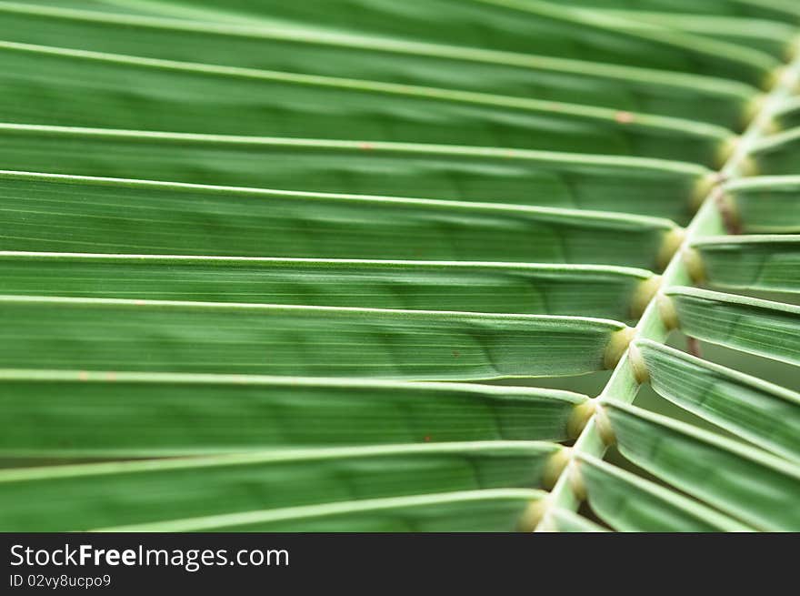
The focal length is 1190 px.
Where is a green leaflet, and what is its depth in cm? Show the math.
Pixel: (377, 514)
Edge pixels: (105, 529), (541, 496)
Size in pixels = sqrt((541 - 105)^2 + (529 - 496)^2) = 437 px
Physical size: about 17.0 cm
Distance = focal length * physical size / size in pixels = 1190 * 17.0 / 437 = 46.3 cm
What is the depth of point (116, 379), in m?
0.45
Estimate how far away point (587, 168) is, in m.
0.58
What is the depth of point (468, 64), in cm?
60.3
